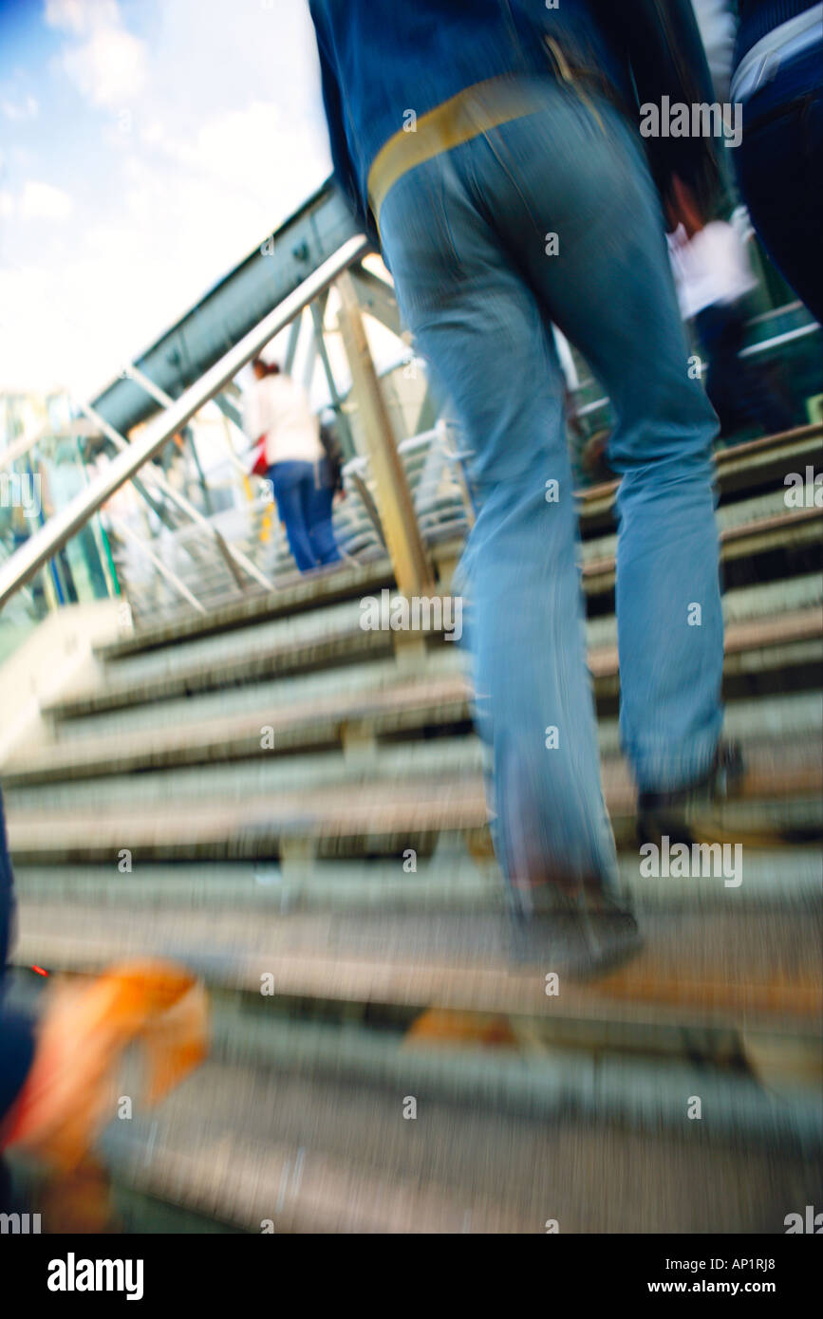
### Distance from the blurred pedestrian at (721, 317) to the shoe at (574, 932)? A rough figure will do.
3.4 m

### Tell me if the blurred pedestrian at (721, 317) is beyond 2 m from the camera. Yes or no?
yes

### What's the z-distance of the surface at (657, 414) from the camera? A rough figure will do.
1.4 m

